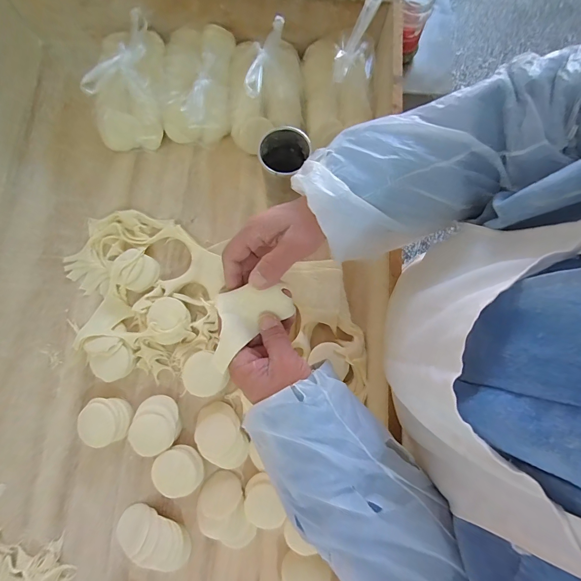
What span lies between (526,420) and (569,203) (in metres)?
0.138

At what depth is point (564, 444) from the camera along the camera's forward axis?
5.79 inches

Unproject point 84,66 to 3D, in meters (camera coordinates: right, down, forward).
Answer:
(-0.370, -0.402, 0.597)

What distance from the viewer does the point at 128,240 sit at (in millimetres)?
537

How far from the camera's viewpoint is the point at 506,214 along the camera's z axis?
25.1cm

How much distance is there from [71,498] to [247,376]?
0.404 metres

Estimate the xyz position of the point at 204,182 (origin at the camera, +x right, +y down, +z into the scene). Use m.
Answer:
(-0.149, -0.187, 0.579)

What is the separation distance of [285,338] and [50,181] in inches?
20.53

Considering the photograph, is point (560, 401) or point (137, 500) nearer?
point (560, 401)

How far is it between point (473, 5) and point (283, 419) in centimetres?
224.6

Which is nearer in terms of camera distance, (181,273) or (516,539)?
(516,539)

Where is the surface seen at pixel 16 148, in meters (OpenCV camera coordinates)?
(-0.466, -0.242, 0.567)

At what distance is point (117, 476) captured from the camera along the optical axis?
18.82 inches

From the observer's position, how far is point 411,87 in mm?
643

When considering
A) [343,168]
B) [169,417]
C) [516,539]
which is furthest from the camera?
[169,417]

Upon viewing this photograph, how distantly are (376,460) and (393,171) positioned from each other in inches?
9.59

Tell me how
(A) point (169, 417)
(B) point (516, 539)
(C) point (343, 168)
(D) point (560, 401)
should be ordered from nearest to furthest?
(D) point (560, 401)
(B) point (516, 539)
(C) point (343, 168)
(A) point (169, 417)

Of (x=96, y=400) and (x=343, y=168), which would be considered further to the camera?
(x=96, y=400)

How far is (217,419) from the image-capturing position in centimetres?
47.8

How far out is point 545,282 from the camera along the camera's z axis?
0.174 meters

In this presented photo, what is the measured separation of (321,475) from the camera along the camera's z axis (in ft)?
0.855

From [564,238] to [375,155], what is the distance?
0.157 metres

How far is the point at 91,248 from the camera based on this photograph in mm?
526
